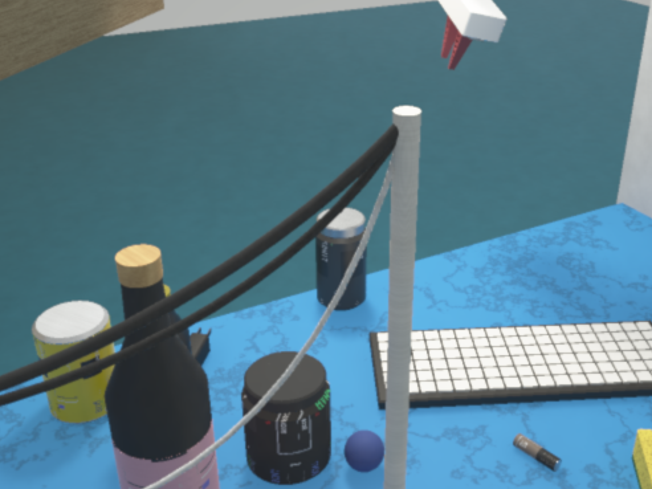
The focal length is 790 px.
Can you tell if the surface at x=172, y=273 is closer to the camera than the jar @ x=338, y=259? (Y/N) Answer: N.
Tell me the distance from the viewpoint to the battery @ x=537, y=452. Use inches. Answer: 30.6 in.
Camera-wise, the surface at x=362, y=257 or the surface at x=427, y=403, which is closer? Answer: The surface at x=427, y=403.
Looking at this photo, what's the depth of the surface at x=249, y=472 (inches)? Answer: 30.9 in.
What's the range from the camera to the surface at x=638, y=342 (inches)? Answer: 36.3 in.
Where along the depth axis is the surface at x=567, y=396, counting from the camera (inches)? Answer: 33.7 in.
